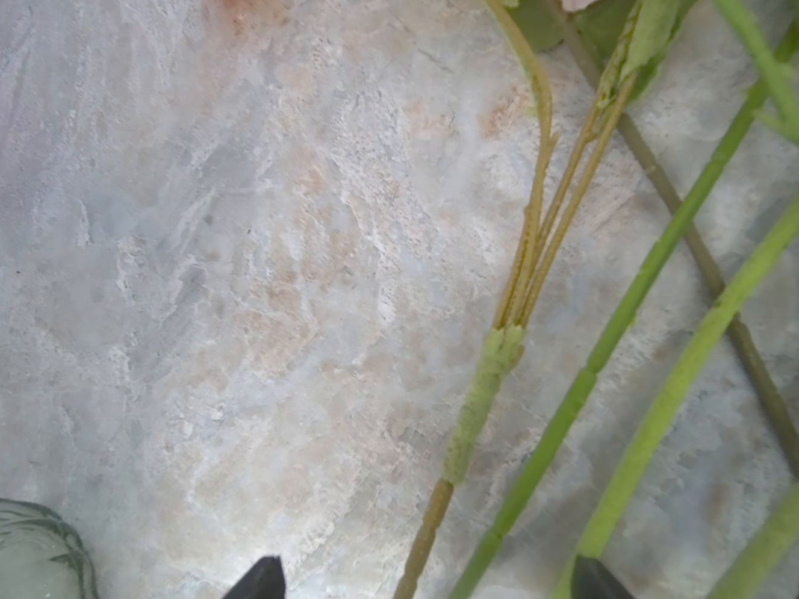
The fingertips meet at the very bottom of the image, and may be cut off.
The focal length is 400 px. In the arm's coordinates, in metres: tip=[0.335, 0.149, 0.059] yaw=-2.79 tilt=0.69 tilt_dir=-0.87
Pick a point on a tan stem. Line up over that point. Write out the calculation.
Tan stem: pixel (413, 569)
Going straight down, the gripper lands at: (471, 530)
Gap right in the picture ≈ -0.021 m
Gap up in the picture ≈ -0.013 m
Picture right, in the arm's axes = (cos(yaw), sin(yaw)) = (cos(-2.79), sin(-2.79)) = (-0.939, -0.344)
Picture up, in the arm's axes = (-sin(yaw), cos(yaw)) = (0.344, -0.939)
Move = gap right · picture right + gap up · picture up = -0.021 · (-0.939, -0.344) + (-0.013) · (0.344, -0.939) = (0.015, 0.019) m
New position = tip + move = (0.335, 0.149) + (0.015, 0.019) = (0.350, 0.168) m
Distance to move = √(0.015² + 0.019²) = 0.024 m
Already lined up (within 0.02 m)? 0.024 ≥ 0.02, so no
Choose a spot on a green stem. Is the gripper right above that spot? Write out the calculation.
Green stem: pixel (511, 507)
Going straight down, the gripper lands at: (471, 530)
Gap right in the picture ≈ 0.014 m
Gap up in the picture ≈ 0.009 m
Picture right, in the arm's axes = (cos(yaw), sin(yaw)) = (cos(-2.79), sin(-2.79)) = (-0.939, -0.344)
Picture up, in the arm's axes = (-sin(yaw), cos(yaw)) = (0.344, -0.939)
Move = gap right · picture right + gap up · picture up = 0.014 · (-0.939, -0.344) + 0.009 · (0.344, -0.939) = (-0.010, -0.013) m
New position = tip + move = (0.335, 0.149) + (-0.010, -0.013) = (0.325, 0.136) m
Distance to move = √((-0.010)² + (-0.013)²) = 0.016 m
Lined up (within 0.02 m)? 0.016 < 0.02, so yes
